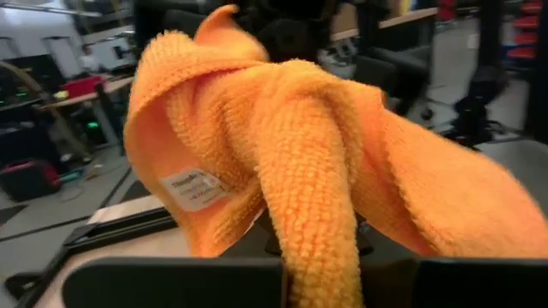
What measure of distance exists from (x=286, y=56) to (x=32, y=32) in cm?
576.5

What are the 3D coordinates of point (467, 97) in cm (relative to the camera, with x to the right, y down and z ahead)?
(43.2, -13.3, 62.3)

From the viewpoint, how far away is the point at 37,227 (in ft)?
8.83

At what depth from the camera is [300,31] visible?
180 mm

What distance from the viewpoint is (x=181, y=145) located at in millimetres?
100

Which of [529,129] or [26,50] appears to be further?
[26,50]

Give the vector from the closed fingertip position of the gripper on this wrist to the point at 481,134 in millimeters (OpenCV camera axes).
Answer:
(470, -70, 534)

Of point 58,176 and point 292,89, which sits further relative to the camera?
point 58,176

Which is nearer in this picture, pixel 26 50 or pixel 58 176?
pixel 58 176

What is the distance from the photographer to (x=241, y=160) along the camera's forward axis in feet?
0.29

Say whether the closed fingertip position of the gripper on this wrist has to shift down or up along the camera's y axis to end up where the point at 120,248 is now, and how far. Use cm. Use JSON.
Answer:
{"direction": "down", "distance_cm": 18.3}

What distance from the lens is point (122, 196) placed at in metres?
2.89

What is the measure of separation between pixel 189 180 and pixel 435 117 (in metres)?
2.99

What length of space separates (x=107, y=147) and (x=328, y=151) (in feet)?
16.90

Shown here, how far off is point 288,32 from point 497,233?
0.15 m

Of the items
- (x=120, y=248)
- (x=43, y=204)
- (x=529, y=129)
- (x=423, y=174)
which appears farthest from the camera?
(x=43, y=204)

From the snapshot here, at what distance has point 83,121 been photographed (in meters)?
4.15

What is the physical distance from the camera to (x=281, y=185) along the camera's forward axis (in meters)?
0.07

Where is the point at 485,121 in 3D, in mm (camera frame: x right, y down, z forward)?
(484, -80, 635)

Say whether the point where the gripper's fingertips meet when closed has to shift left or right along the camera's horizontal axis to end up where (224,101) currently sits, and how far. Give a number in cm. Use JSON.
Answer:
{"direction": "left", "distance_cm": 2.7}

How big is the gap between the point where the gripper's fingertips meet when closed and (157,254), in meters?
0.55

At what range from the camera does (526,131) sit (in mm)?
1856

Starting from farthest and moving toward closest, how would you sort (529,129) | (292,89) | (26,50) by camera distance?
(26,50), (529,129), (292,89)

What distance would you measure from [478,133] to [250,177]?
731 mm

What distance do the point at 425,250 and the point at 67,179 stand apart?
4466 millimetres

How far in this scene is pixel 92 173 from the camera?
3672 mm

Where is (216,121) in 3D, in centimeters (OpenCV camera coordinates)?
(-2.0, -1.1, 9.0)
